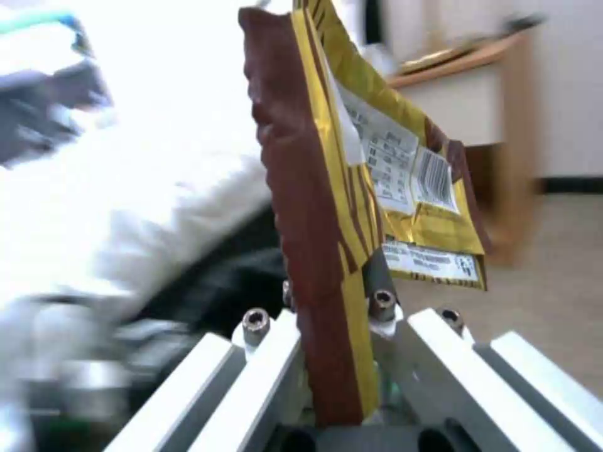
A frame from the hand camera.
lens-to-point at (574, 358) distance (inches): 24.1
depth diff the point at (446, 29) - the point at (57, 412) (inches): 33.7
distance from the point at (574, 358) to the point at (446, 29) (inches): 35.1
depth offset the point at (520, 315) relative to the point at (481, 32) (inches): -12.2
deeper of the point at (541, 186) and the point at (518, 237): point at (541, 186)
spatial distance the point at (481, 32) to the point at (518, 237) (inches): 21.1
